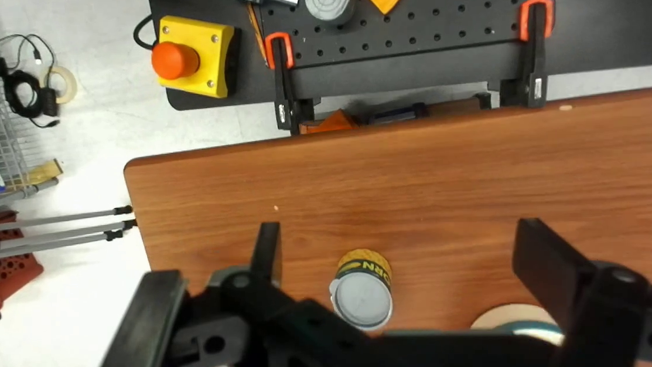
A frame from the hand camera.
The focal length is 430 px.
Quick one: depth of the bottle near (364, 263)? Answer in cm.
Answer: roughly 46.5 cm
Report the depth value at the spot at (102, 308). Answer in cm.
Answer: roughly 159.1 cm
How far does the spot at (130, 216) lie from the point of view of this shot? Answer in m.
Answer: roughly 1.428 m
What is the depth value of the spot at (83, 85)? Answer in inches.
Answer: roughly 53.3 in
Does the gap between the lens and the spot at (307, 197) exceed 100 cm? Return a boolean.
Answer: false
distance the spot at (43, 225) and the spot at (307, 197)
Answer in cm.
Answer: roughly 118.2 cm
